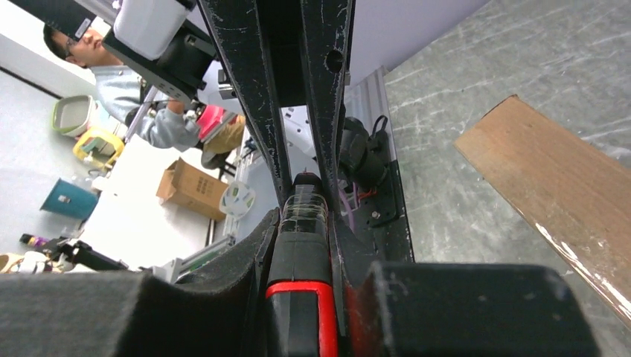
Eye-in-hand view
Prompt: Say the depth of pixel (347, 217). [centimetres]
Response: 59.9

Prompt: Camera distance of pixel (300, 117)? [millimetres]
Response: 477

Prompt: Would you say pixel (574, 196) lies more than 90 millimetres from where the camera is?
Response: Yes

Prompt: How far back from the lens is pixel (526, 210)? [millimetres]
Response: 212

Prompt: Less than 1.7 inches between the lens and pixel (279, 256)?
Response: No

